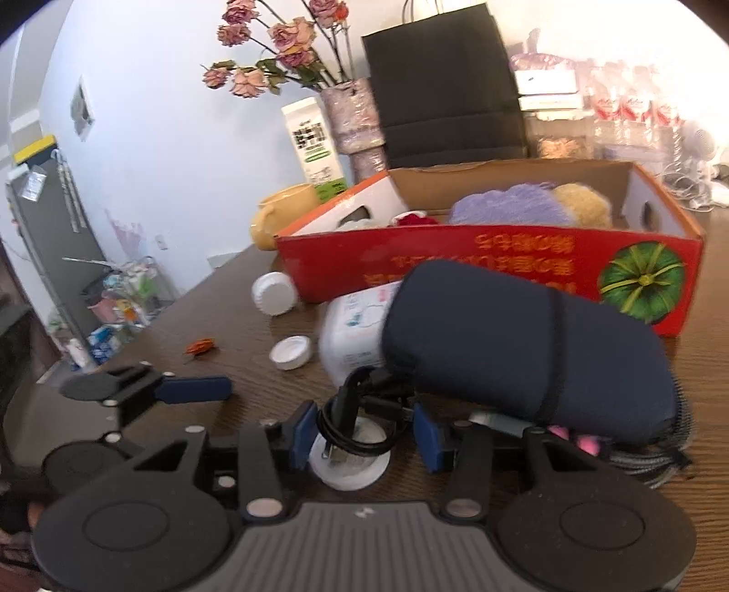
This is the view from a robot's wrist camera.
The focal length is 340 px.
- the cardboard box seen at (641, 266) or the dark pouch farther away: The cardboard box.
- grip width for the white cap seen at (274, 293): 40 mm.
